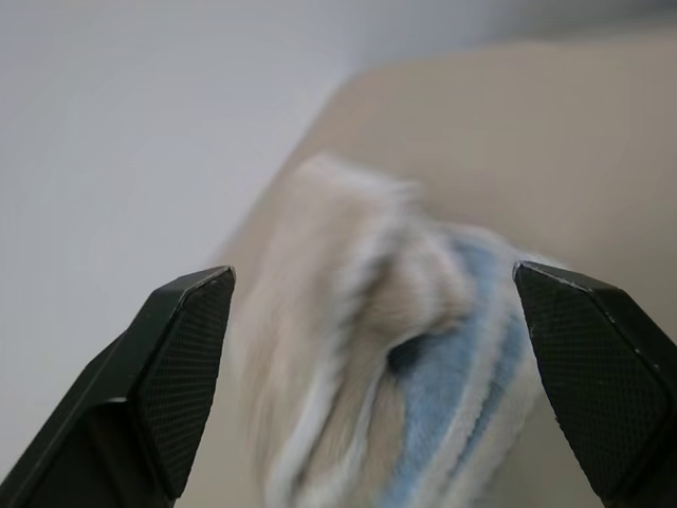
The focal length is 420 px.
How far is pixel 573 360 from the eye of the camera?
7.8 centimetres

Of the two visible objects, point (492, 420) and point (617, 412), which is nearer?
point (617, 412)

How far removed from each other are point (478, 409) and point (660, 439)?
100mm

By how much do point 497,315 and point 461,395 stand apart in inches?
1.25

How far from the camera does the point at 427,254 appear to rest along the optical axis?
16.4 centimetres

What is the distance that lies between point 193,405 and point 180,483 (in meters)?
0.012

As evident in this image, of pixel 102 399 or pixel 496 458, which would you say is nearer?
pixel 102 399

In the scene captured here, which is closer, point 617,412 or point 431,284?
point 617,412

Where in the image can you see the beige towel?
[349,275]

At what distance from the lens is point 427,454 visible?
0.151 m

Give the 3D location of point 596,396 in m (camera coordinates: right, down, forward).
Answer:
(0.045, 0.025, 0.072)

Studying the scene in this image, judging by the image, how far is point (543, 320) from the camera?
0.090 meters

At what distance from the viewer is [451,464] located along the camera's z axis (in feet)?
0.490

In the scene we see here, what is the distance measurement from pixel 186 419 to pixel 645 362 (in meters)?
0.074

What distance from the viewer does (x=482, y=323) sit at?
153mm

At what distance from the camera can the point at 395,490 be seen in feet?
0.494

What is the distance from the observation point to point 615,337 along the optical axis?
0.067 metres

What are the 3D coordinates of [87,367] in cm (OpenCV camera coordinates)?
(-3.7, 1.7, 6.3)
